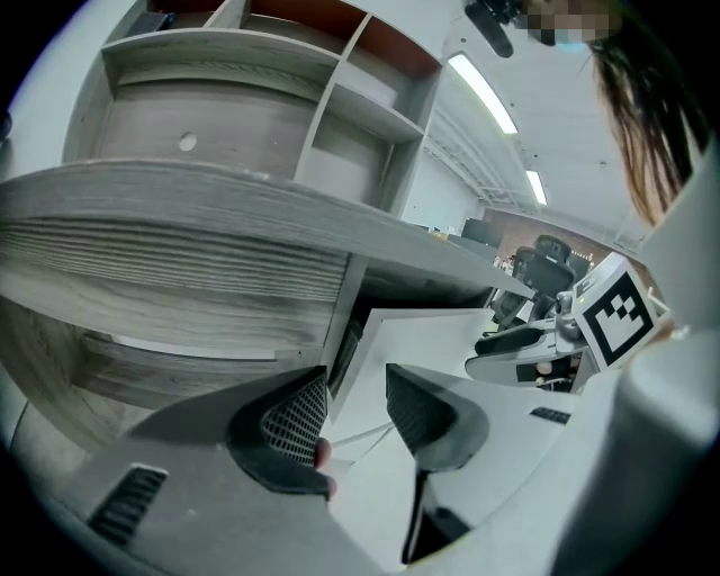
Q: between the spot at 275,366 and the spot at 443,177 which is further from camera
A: the spot at 443,177
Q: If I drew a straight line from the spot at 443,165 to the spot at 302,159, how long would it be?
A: 14.6ft
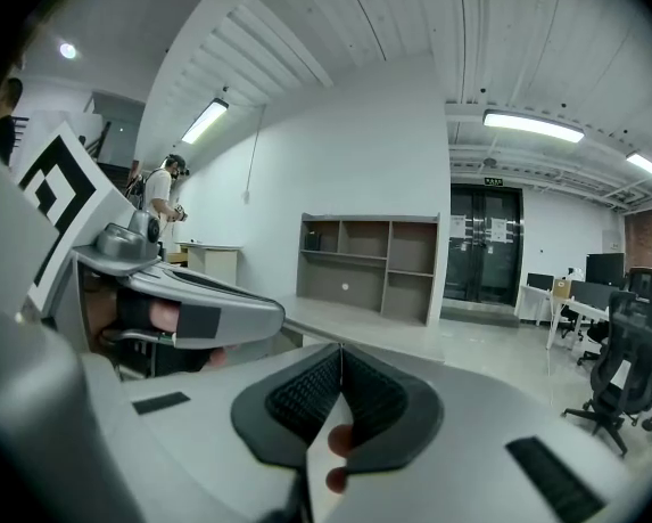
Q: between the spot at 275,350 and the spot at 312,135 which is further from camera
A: the spot at 312,135
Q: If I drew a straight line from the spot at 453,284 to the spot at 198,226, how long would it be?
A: 15.7ft
